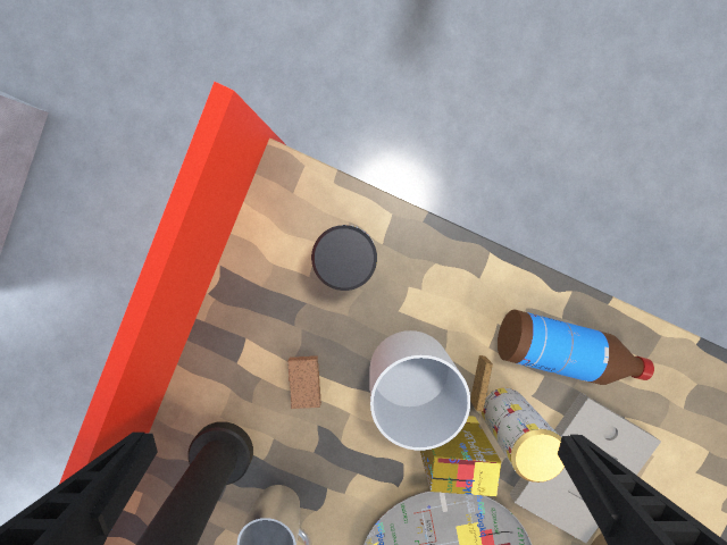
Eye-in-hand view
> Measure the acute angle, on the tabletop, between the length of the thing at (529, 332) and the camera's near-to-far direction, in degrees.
76°
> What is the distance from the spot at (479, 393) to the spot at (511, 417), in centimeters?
5.4 centimeters
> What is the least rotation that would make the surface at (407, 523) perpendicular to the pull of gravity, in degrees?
0°
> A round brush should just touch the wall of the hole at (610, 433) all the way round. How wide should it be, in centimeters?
2.1 centimeters
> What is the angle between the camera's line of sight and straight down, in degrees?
7°
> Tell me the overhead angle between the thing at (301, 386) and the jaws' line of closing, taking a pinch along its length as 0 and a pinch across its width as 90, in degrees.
86°
